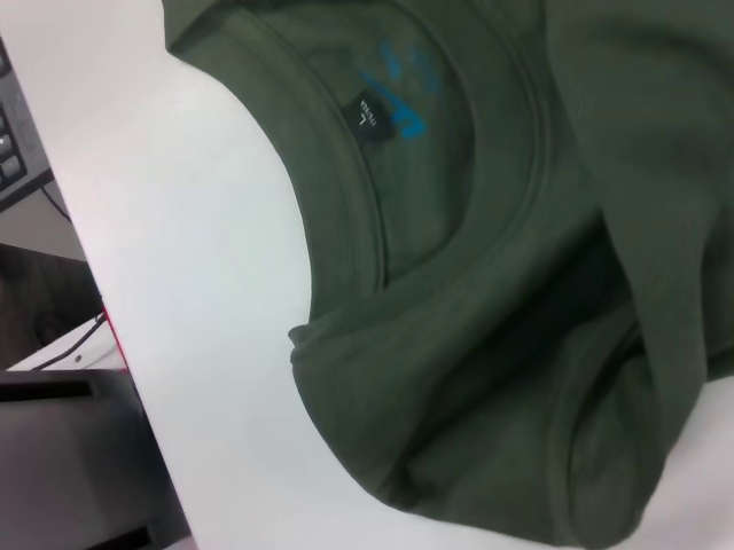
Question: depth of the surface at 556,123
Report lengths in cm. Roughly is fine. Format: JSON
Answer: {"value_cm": 24}

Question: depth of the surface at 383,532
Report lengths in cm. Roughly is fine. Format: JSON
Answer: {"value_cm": 24}

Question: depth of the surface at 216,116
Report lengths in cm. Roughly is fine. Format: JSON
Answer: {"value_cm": 28}

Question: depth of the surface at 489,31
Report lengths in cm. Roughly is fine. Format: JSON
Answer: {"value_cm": 25}

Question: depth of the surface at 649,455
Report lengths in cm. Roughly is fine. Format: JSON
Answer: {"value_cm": 21}

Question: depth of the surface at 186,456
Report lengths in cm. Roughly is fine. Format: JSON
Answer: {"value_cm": 27}

